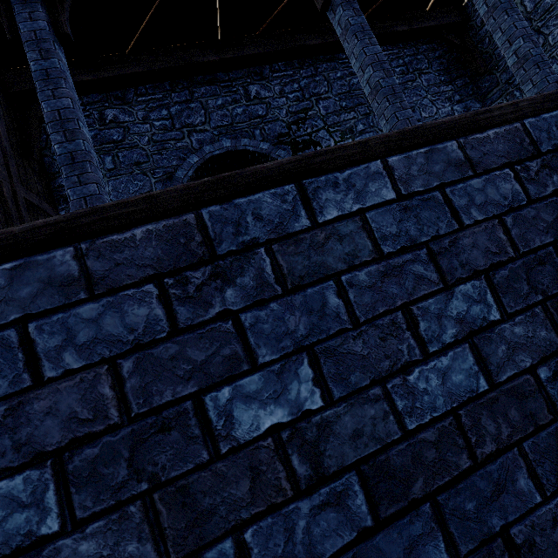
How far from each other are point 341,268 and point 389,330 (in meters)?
0.27

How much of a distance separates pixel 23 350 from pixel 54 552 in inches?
20.1

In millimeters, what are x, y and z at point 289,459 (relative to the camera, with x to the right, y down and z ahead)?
(32, 535, 825)

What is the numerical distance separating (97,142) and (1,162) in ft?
7.49

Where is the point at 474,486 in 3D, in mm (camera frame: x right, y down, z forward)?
(628, 664, 895)

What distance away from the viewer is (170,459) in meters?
0.78

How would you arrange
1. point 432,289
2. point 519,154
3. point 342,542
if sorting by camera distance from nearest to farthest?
point 342,542, point 432,289, point 519,154

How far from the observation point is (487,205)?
114 cm

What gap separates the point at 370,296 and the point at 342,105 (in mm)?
8338

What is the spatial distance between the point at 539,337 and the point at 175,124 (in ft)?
25.4

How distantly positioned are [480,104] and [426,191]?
10.2m

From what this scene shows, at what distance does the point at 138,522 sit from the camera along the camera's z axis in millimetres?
736

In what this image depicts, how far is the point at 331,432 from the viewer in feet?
2.82

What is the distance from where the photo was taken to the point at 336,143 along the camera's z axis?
7.35 metres

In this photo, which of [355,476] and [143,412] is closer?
[143,412]

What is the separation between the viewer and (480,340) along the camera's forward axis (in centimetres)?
101

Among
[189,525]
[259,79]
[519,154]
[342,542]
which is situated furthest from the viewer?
[259,79]

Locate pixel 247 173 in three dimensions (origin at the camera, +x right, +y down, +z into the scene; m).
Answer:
(-0.12, -0.41, 1.09)

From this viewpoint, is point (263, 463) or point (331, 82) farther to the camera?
point (331, 82)

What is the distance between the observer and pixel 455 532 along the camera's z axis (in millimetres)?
856

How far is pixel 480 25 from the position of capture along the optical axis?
25.8 ft

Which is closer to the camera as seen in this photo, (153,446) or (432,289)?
(153,446)

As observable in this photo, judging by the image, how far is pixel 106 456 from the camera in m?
0.76
